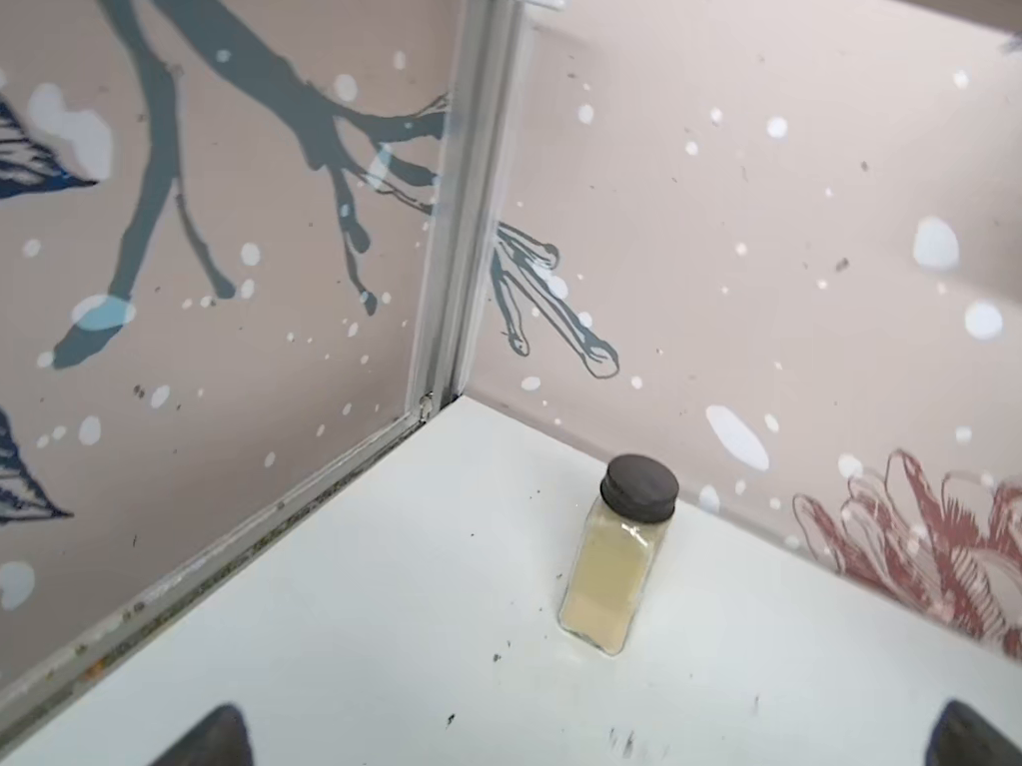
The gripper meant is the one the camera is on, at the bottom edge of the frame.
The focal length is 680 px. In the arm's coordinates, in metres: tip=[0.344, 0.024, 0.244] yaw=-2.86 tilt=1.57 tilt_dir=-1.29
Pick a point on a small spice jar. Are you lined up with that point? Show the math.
Small spice jar: pixel (616, 562)
Where the gripper would land, going straight down: below the picture
Gap right in the picture ≈ 0.073 m
Gap up in the picture ≈ 0.224 m
Picture right, in the arm's axes = (cos(yaw), sin(yaw)) = (cos(-2.86), sin(-2.86)) = (-0.961, -0.278)
Picture up, in the arm's axes = (-sin(yaw), cos(yaw)) = (0.278, -0.961)
Move = gap right × picture right + gap up × picture up = 0.073 × (-0.961, -0.278) + 0.224 × (0.278, -0.961) = (-0.008, -0.236) m
New position = tip + move = (0.344, 0.024) + (-0.008, -0.236) = (0.336, -0.212) m
Distance to move = √((-0.008)² + (-0.236)²) = 0.236 m
Lined up (within 0.02 m)? 0.236 ≥ 0.02, so no
